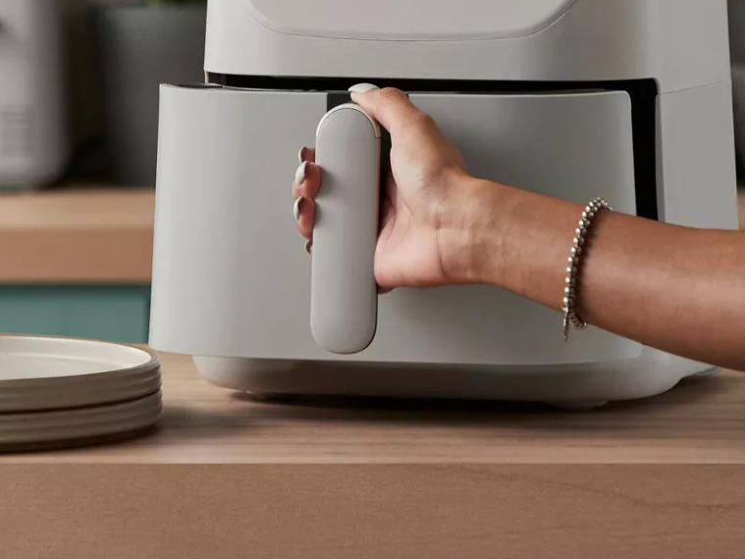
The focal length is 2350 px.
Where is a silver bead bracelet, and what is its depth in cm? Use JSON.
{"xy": [576, 265], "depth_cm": 110.9}
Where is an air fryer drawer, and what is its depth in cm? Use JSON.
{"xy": [268, 258], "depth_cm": 117.2}
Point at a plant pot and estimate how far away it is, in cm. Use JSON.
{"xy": [141, 75], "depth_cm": 215.4}
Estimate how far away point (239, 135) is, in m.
1.173
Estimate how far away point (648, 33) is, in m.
1.186
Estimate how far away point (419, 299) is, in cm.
116.2
